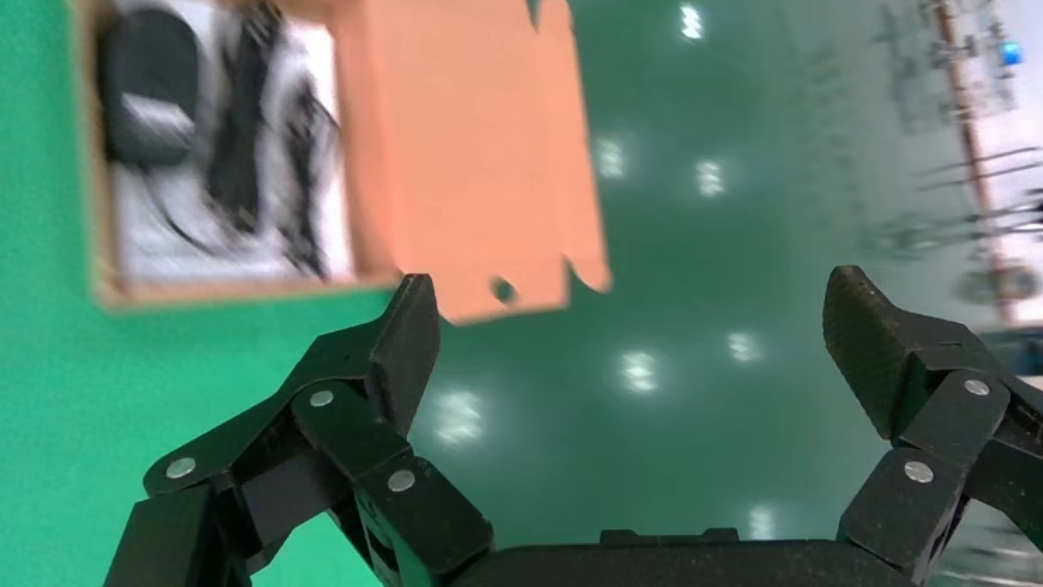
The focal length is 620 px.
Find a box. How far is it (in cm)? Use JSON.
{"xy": [475, 210], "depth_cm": 51.6}
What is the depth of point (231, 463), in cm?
8.7
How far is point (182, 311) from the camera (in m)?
0.408
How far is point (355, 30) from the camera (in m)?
0.500
